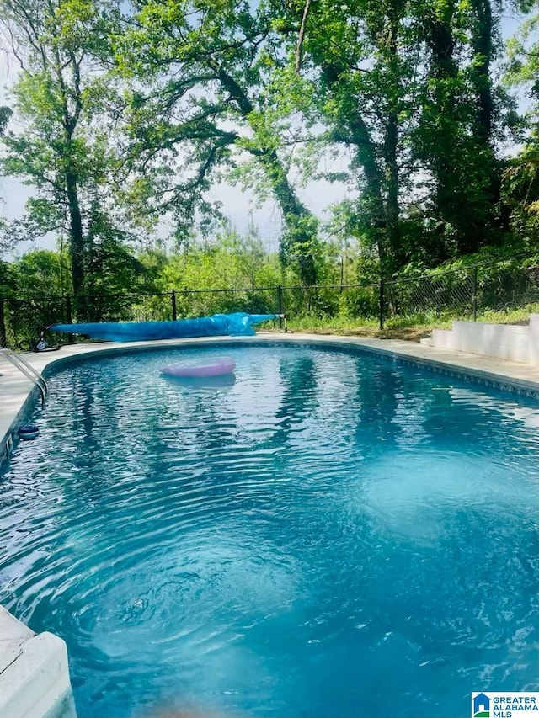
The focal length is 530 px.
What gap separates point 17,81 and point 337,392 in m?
13.8

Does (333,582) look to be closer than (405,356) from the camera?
Yes

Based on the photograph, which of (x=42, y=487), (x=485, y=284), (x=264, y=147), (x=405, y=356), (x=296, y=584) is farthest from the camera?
(x=264, y=147)

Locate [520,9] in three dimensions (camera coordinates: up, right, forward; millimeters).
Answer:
(9602, 6907, 14555)

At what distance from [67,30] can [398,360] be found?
12756mm

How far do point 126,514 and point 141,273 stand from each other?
44.1 feet

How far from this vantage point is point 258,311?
15.9m

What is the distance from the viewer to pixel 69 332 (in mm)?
13031

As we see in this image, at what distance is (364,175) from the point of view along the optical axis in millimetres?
13695

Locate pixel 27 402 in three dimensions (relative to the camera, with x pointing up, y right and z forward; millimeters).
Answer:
(-504, -2787, 6098)

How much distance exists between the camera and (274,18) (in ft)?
46.3

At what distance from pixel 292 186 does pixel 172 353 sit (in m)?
6.96

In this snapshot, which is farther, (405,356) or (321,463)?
(405,356)

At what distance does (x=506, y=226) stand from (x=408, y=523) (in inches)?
511

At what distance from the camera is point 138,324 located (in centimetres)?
1298

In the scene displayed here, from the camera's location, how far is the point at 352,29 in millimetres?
12828

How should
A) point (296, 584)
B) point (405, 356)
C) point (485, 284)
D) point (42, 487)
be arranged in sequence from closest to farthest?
point (296, 584), point (42, 487), point (405, 356), point (485, 284)

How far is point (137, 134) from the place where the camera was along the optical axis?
14953 millimetres

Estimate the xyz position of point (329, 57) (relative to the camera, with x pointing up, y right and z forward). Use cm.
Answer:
(716, 143, 1258)

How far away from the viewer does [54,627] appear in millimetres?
2266

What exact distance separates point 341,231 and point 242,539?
11714mm

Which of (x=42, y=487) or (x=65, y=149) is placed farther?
(x=65, y=149)

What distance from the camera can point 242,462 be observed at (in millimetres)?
4285
